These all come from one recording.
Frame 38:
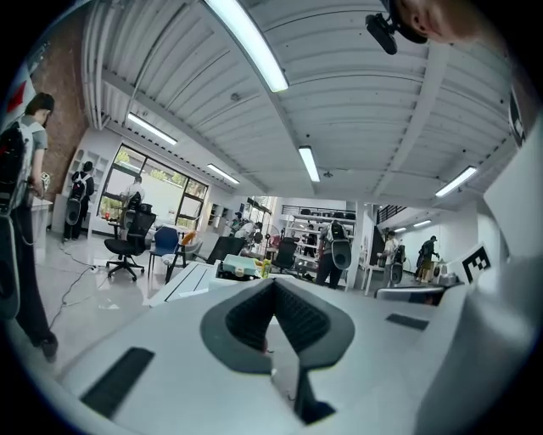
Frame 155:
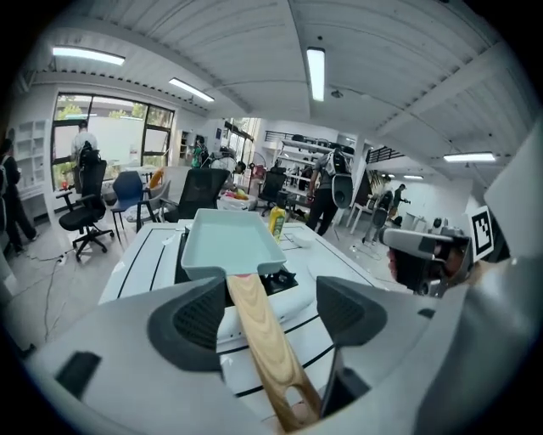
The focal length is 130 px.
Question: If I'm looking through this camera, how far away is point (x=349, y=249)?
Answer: 225 centimetres

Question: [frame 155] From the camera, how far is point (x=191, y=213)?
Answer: 109 centimetres

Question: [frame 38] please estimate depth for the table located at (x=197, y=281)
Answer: 54 centimetres

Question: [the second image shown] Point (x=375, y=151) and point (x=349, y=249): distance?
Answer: 745 centimetres

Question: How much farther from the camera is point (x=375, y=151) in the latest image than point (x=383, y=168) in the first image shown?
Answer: 382 centimetres

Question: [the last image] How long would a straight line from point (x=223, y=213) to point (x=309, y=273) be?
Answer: 31 centimetres

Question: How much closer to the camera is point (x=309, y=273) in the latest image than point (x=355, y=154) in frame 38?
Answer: 166 centimetres

